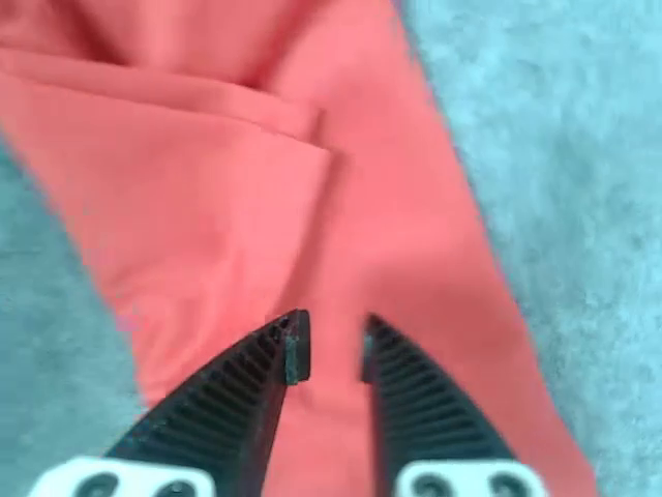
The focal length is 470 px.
Give the depth of the surface at (618,421) relative to the camera. (in cm) Roughly is fine. Format: JSON

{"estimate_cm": 21}

Camera-to-surface at (33,357) range? (in cm) Roughly is fine. Format: JSON

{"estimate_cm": 18}

Quick one: depth of the surface at (347,403)? (in cm) Roughly is fine. Format: JSON

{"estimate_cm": 19}

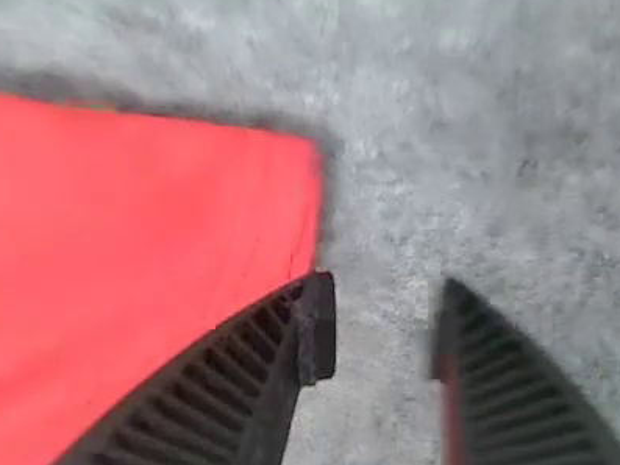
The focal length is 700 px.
Give the depth of the surface at (195,85) relative to the camera. (in cm) Roughly is fine. Format: JSON

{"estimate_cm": 18}

Camera-to-surface at (450,236) range? (in cm) Roughly is fine. Format: JSON

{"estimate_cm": 19}

Quick one: depth of the surface at (436,269)? (in cm) Roughly is fine. Format: JSON

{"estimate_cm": 19}

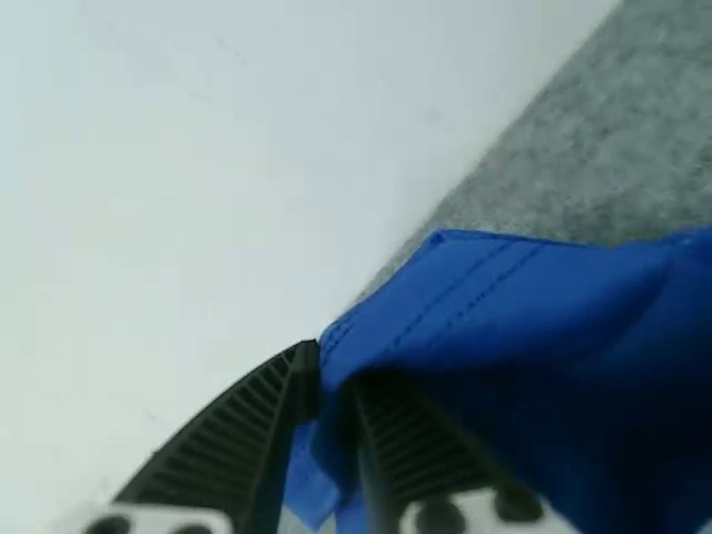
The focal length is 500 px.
Give the depth of the surface at (47,432) relative to the camera. (in cm) Roughly is fine. Format: JSON

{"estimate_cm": 28}

Camera-to-surface at (204,42) range? (in cm) Roughly is fine. Format: JSON

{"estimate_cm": 20}

Quick one: depth of the surface at (708,166)? (in cm) Roughly is fine. Format: JSON

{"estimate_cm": 17}

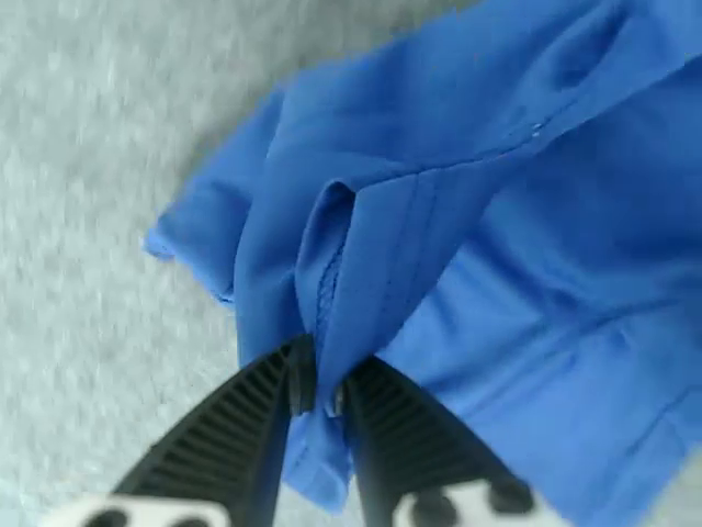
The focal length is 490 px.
Give the depth of the surface at (422,402) relative to the camera. (in cm) Roughly is fine. Format: JSON

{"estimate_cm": 10}

Camera-to-surface at (409,425) range? (in cm) Roughly is fine. Format: JSON

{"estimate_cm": 10}

Quick one: depth of the surface at (244,425)? (in cm) Roughly is fine. Format: JSON

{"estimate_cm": 10}

